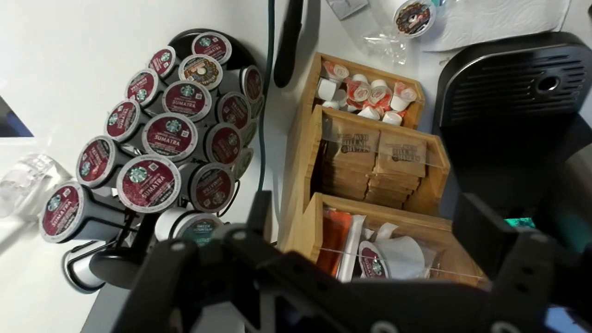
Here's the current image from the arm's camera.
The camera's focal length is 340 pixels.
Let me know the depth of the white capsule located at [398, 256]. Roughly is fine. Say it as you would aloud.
Three hundred nine millimetres.
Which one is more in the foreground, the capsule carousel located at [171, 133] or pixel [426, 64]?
The capsule carousel located at [171, 133].
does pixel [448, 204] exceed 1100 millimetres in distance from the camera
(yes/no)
No.
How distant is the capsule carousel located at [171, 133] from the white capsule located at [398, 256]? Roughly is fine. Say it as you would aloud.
Two hundred forty-three millimetres.
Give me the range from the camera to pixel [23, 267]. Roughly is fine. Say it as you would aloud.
Six hundred fifty-one millimetres.
